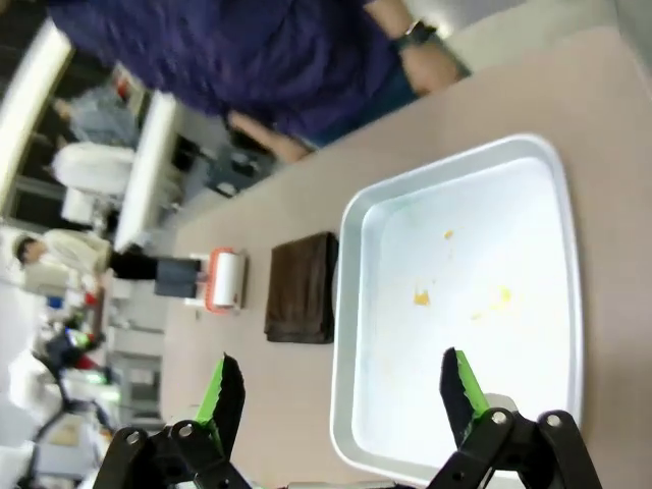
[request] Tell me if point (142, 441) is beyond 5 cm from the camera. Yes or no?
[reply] yes
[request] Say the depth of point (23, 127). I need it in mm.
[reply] 4003
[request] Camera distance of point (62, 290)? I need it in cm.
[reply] 432.1
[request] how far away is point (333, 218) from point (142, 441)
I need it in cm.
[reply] 49.4
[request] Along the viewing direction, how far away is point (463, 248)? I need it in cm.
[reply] 38.9
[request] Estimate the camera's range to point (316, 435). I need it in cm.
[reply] 49.3
